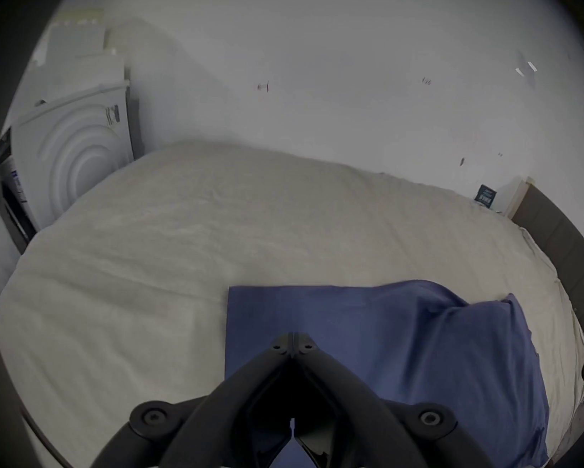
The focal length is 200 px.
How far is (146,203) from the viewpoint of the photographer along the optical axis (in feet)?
1.206

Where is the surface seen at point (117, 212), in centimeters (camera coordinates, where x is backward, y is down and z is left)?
(-33.2, -5.4, 37.5)

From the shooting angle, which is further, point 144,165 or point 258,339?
point 144,165

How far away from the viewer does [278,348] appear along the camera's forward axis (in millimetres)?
89

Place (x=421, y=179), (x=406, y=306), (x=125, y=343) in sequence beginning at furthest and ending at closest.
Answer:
(x=421, y=179), (x=406, y=306), (x=125, y=343)

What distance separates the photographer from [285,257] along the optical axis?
309 mm

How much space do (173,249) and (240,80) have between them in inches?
29.08

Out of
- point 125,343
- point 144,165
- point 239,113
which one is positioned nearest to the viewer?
point 125,343

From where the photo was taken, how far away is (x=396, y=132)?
724 millimetres

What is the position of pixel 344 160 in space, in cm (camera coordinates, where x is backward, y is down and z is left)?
(-82.4, -32.0, -22.3)

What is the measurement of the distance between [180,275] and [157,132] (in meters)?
0.908

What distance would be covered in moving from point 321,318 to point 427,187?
0.840 metres

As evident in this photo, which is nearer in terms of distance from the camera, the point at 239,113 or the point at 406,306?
the point at 406,306

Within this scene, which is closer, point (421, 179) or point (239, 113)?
point (239, 113)

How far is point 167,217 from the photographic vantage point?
342 mm

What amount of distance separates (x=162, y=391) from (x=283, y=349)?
0.173 meters

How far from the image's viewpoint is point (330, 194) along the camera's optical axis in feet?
1.675

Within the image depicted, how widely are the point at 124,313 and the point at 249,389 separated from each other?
0.795 ft

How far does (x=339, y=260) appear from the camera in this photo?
32.0 centimetres

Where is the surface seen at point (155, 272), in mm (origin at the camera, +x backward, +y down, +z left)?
(-246, 53, 197)

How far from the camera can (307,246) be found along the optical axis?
1.105ft

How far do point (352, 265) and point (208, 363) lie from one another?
0.820 feet

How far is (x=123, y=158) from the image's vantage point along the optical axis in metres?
0.652
